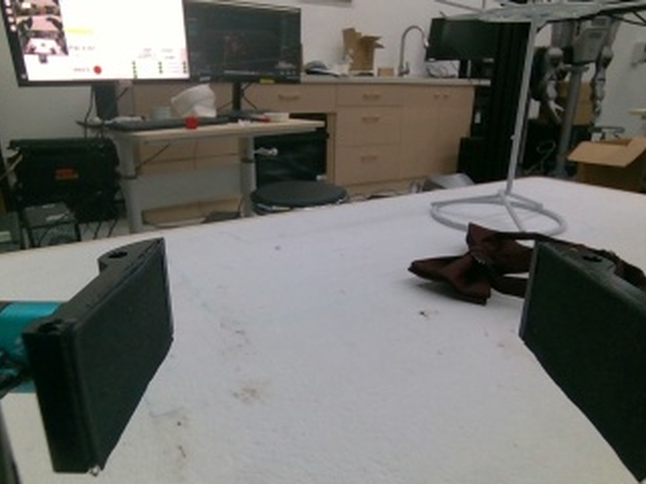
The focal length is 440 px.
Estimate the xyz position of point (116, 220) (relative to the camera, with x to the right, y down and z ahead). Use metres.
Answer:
(-1.127, -0.116, 2.319)

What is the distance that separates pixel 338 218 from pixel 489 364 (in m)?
0.267

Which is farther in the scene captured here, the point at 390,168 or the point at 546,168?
the point at 546,168

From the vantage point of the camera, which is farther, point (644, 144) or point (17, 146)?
point (17, 146)

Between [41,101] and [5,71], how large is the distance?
0.230 m

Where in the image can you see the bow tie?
[481,265]

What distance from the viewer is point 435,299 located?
300 mm

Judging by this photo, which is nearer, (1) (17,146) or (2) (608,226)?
(2) (608,226)

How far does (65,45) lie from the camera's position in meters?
1.388

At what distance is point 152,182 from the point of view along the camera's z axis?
1.793 m

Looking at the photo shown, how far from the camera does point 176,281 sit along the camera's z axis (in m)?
0.318

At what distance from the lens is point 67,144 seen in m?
2.195

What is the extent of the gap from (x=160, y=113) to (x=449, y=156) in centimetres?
239.3

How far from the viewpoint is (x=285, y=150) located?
278.6cm

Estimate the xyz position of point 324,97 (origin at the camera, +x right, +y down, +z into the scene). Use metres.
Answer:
(0.003, -0.908, 2.745)

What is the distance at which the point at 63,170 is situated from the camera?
7.358 ft

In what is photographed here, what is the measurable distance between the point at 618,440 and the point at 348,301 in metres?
0.226

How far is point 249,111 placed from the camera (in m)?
1.864
